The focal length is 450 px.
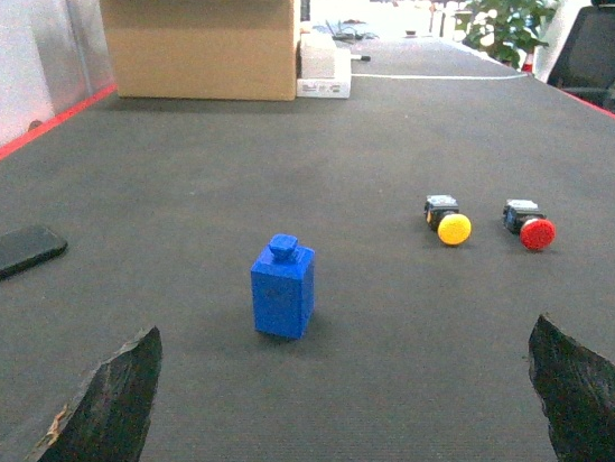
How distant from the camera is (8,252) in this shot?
514 mm

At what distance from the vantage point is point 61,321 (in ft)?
1.426

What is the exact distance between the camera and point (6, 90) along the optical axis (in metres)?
0.887

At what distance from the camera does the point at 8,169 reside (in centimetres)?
76.7

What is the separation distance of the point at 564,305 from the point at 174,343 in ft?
1.271

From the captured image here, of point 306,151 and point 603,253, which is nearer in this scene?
point 603,253

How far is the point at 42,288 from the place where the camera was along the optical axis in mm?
477

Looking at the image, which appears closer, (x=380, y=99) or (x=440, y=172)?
(x=440, y=172)

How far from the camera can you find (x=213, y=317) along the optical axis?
438 mm

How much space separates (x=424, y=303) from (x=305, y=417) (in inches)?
7.16

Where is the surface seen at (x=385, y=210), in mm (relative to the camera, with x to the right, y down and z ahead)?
(110, -29, 642)

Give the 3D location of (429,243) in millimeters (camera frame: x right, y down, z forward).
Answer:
(150, 16, 558)

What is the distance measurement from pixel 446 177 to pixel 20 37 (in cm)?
88.5

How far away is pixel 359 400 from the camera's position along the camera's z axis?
35.6cm

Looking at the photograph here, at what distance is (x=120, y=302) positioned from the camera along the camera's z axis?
0.459m

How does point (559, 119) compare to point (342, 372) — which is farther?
point (559, 119)

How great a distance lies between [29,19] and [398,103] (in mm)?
844
